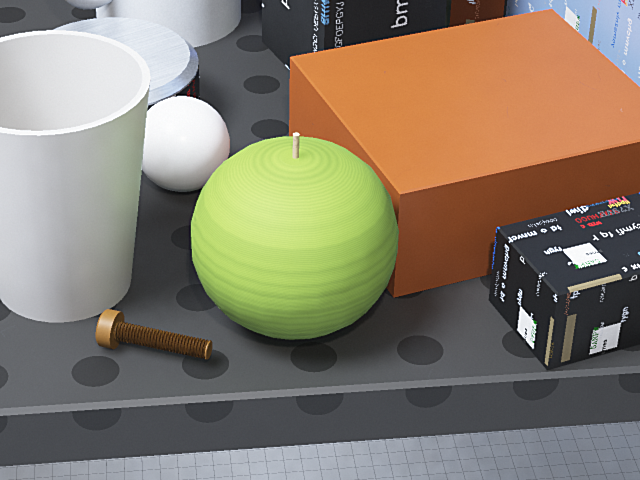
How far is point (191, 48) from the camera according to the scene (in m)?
0.766

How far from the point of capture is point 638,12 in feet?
2.337

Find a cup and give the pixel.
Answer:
(69,171)

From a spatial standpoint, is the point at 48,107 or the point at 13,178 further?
the point at 48,107

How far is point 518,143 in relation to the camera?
0.665 meters

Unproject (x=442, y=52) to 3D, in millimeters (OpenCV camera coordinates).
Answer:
(56, -85, 727)

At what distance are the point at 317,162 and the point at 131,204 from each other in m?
0.079

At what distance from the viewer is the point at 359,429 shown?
24.88 inches

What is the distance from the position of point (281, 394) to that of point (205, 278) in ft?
0.176

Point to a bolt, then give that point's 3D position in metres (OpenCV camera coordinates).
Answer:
[147, 337], at (-0.068, 0.038, 0.626)

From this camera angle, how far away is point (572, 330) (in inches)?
24.47

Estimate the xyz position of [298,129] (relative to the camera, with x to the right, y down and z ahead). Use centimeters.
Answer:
(-1.0, -5.1, 73.2)

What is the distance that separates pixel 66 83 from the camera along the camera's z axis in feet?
2.145

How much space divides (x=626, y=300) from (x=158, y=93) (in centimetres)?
23.9

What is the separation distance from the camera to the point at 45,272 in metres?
0.628

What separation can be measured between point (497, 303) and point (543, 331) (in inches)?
1.46

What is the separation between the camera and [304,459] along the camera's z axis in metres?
1.874

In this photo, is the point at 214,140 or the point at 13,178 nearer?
the point at 13,178
